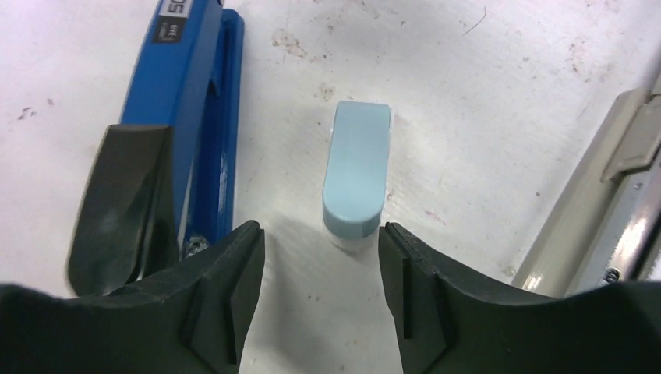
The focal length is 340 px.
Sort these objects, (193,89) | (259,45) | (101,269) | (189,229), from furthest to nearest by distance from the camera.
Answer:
(259,45), (189,229), (193,89), (101,269)

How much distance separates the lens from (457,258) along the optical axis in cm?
15.8

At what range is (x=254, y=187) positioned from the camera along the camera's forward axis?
0.562 ft

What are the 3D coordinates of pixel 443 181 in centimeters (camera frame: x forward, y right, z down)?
(16.4, 5.6, -0.3)

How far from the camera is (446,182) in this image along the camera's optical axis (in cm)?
16.4

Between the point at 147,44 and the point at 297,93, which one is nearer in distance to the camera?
the point at 147,44

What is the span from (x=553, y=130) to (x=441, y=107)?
0.055 meters

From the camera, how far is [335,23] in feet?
0.594

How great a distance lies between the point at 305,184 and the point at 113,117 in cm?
11.4

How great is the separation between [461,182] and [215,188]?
0.120m

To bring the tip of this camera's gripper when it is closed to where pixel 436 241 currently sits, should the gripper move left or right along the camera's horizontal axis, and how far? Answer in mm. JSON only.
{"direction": "right", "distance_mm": 54}

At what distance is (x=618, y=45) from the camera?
0.167 metres

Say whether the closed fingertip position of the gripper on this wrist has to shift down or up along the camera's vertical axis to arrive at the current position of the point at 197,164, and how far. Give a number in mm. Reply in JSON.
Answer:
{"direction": "up", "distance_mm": 29}

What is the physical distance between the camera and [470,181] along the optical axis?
0.534 ft

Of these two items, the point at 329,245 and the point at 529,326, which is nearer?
the point at 529,326

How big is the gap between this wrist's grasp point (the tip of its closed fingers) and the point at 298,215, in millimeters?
22

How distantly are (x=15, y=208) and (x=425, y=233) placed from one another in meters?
0.217

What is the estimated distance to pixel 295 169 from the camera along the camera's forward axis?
17.1 cm

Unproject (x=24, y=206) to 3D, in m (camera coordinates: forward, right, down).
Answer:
(0.181, -0.164, 0.011)

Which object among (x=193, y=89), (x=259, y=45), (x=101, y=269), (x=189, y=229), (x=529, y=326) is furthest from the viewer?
(x=259, y=45)

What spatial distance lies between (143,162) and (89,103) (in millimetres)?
106

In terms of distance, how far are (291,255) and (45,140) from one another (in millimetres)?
152

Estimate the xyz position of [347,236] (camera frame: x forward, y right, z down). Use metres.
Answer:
(0.121, 0.007, 0.018)

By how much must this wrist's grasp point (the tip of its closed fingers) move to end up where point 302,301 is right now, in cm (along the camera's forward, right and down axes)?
(1.2, -0.9, 3.7)

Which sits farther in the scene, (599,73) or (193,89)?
(599,73)

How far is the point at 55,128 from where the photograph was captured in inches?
7.33

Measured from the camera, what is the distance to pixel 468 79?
0.171 m
